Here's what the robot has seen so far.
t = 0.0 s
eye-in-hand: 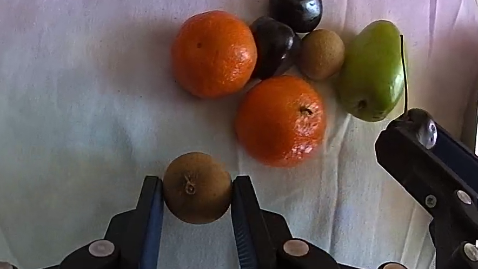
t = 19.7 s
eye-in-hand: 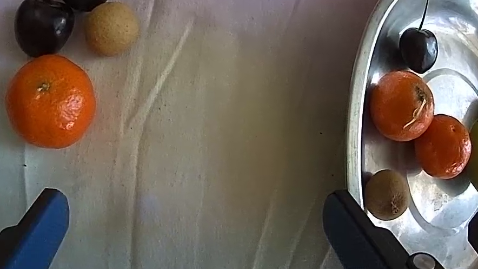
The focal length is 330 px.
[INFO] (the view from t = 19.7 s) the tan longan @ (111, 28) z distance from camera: 0.143 metres
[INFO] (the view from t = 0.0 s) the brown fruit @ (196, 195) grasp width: 0.024 metres
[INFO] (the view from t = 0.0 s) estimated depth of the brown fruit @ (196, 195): 0.111 metres
